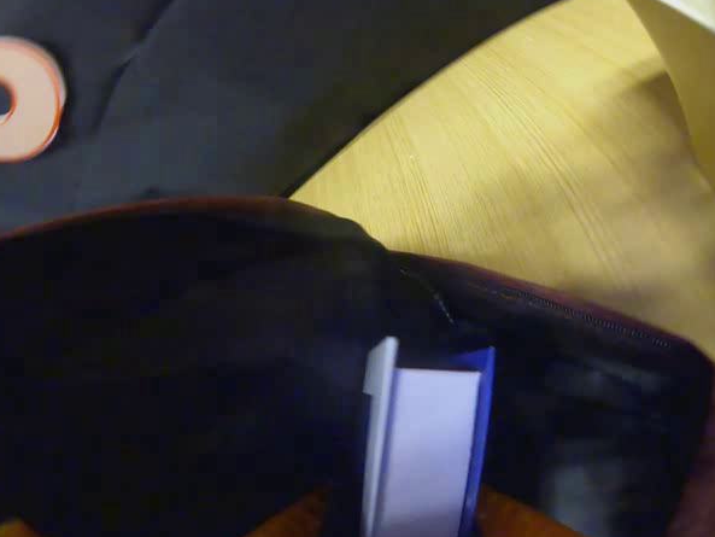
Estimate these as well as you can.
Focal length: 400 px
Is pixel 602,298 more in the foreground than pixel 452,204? yep
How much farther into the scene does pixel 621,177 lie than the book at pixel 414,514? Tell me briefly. The depth of pixel 621,177 exceeds that of the book at pixel 414,514 by 149 mm.
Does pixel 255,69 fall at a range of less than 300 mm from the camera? nope
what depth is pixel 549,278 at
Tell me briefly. Pixel 549,278 has a depth from the camera of 258 mm.
